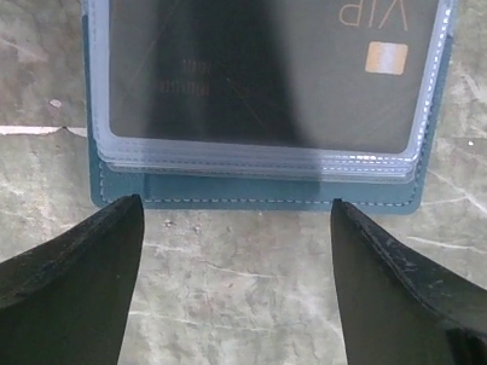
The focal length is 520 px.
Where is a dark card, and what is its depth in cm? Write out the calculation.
Pixel: (271, 36)
Edges: (110, 32), (426, 52)
Size in the image = √((426 − 110)² + (52 − 32)²) = 317 px
Physical size ≈ 8.5 cm
Distance = focal length × physical size ÷ size in the image = 520 × 8.5 ÷ 317 = 13.9 cm
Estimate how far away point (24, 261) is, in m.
0.095
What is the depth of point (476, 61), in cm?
15.8
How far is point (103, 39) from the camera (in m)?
0.135
